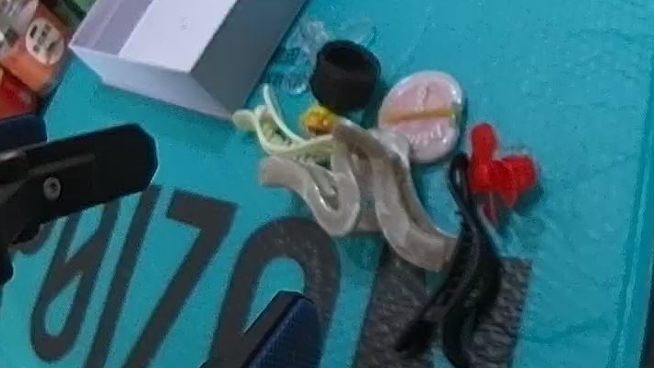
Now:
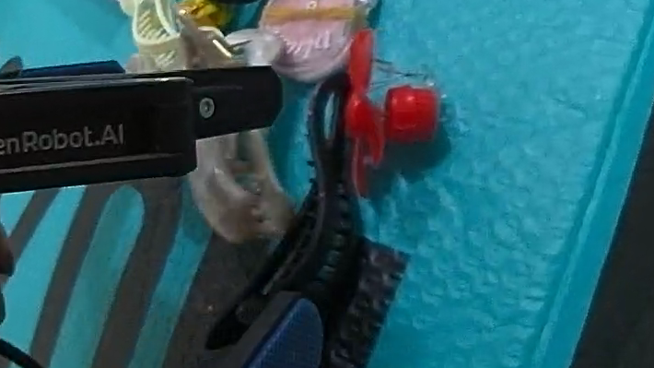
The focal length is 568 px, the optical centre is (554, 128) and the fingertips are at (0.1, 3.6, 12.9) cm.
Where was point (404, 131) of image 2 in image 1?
[518, 185]
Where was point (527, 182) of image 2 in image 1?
[599, 203]
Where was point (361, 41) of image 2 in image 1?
[485, 130]
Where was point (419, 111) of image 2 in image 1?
[525, 170]
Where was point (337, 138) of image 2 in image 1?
[469, 196]
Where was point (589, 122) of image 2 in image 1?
[629, 161]
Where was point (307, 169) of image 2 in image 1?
[457, 217]
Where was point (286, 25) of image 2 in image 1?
[400, 124]
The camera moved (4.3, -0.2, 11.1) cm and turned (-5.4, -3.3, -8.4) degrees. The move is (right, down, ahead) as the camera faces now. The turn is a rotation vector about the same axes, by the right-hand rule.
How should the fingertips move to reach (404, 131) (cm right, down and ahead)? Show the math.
In image 1: (518, 185)
Lens distortion: small
With the camera's turn undone = (518, 185) rotated by (5.4, 3.3, 8.4) degrees = (547, 128)
Disparity in x = 547 − 404 = 143 px
Pixels from centre = 547 − 554 = -7 px
Depth = (focal length × move right − pixels from centre × move ahead) / disparity = (568 × 4.3 − (-7) × 11.1) / 143 = (2442.4 − (-77.7)) / 143 = 2520.1 / 143 = 17.6 cm
Right of the camera ≈ -4.8 cm
Down from the camera ≈ 0.1 cm
From the fingertips = (right, down, depth) − fingertips = (-4.8, 0.1, 17.6) − (0.1, 3.6, 12.9) = (-4.9, -3.5, 4.7) cm
Would the fingertips close on that exact spot? no
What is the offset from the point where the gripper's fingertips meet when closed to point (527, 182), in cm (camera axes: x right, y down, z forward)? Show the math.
In image 1: (599, 203)
Lens distortion: small
With the camera's turn undone = (599, 203) rotated by (5.4, 3.3, 8.4) degrees = (624, 158)
Disparity in x = 624 − 527 = 97 px
Pixels from centre = 624 − 554 = 70 px
Depth = (focal length × move right − pixels from centre × move ahead) / disparity = (568 × 4.3 − 70 × 11.1) / 97 = (2442.4 − 777) / 97 = 1665.4 / 97 = 17.2 cm
Right of the camera = (x − centre x) × depth / focal length = (527 − 554) × 17.2 / 568 = -0.8 cm
Down from the camera = (y − centre y) × depth / focal length = (182 − 128) × 17.2 / 568 = 1.6 cm
From the fingertips = (right, down, depth) − fingertips = (-0.8, 1.6, 17.2) − (0.1, 3.6, 12.9) = (-0.9, -2.0, 4.3) cm
Would the fingertips close on that exact spot? no
